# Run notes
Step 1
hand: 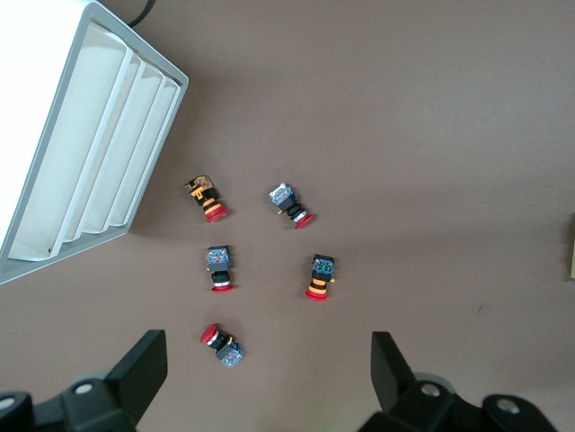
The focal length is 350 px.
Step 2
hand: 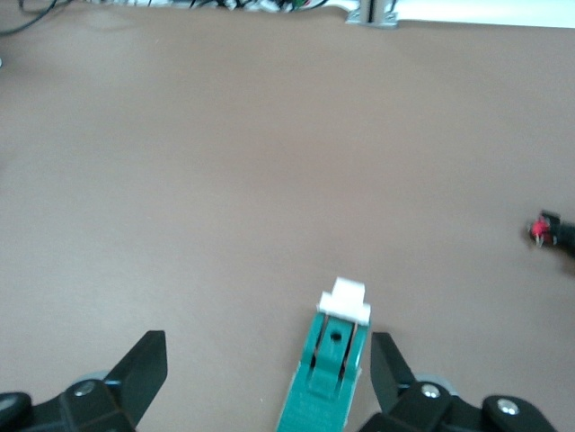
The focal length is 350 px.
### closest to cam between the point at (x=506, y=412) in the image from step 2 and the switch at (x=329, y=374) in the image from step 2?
the point at (x=506, y=412) in the image from step 2

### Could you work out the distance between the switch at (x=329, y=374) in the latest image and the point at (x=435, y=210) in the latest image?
20.7 centimetres

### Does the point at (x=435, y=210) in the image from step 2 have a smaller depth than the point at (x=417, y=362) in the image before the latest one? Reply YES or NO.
YES

